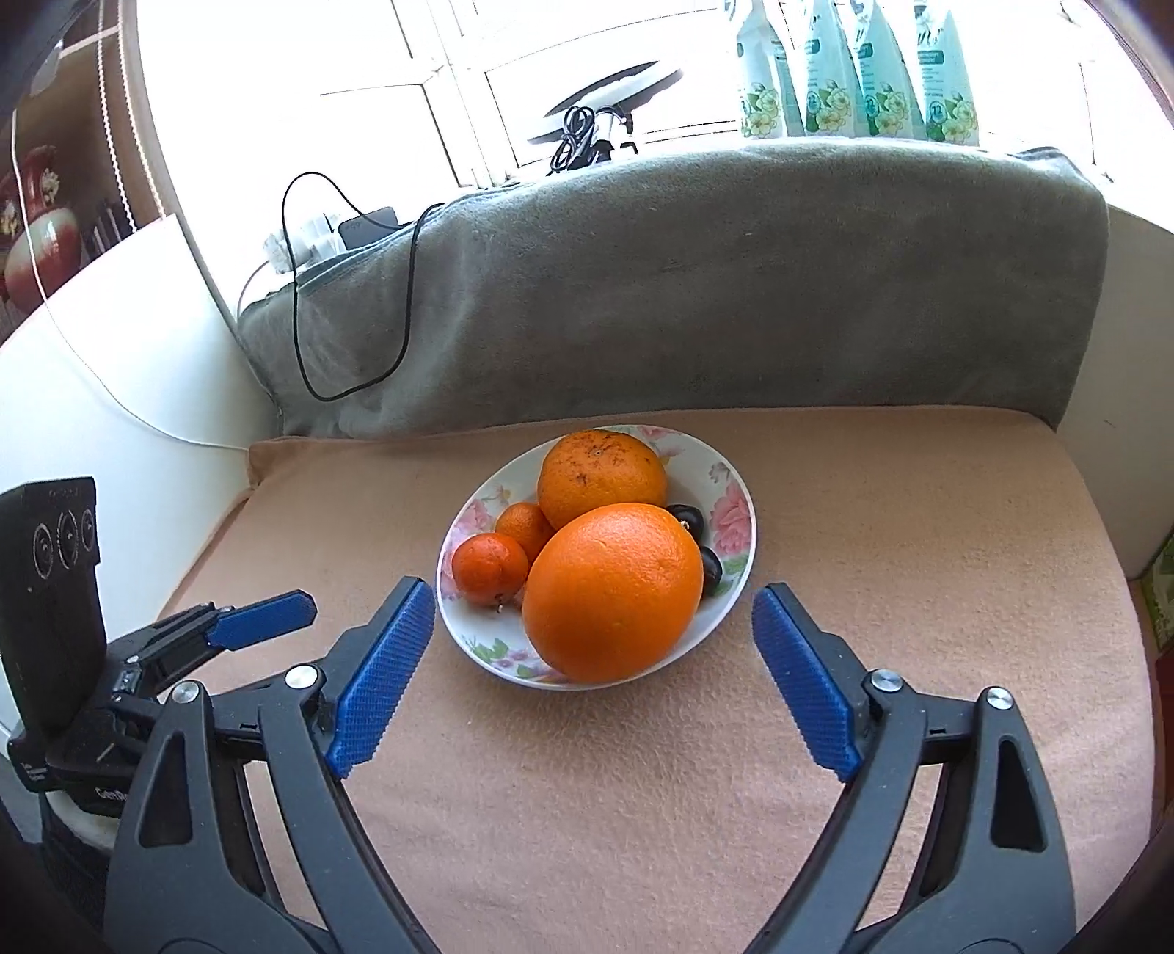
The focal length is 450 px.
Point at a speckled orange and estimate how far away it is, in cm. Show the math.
Location: (601, 477)
Opposite edges: (536, 488), (661, 460)
Apparent span = sqrt((661 - 536)^2 + (488 - 460)^2) = 128 px
Real span ≈ 7.0 cm
Distance = focal length * real span / apparent span = 450 * 7.0 / 128 = 24.6 cm
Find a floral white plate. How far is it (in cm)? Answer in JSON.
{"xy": [733, 525], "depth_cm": 22.3}
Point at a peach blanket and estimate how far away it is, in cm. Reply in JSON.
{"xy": [916, 550], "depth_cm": 19.4}
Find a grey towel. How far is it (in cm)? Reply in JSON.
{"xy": [696, 293], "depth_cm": 25.2}
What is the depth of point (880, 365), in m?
0.25
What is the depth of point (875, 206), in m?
0.18
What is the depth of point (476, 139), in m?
0.84
